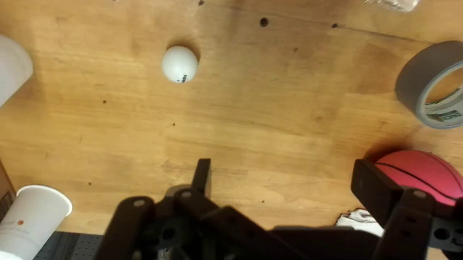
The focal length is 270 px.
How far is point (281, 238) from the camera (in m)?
0.088
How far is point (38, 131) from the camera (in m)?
0.375
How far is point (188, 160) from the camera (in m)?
0.408
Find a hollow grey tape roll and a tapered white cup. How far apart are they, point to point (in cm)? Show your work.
Hollow grey tape roll: pixel (415, 79), depth ≈ 30.1 cm
Tapered white cup: pixel (12, 68), depth ≈ 28.2 cm
Gap in the image plane ≈ 44.1 cm
Depth gap = 30.1 - 28.2 = 1.9 cm
Distance = sqrt(gap in the image plane^2 + depth gap^2) = sqrt(44.1^2 + 1.9^2) = 44.1 cm
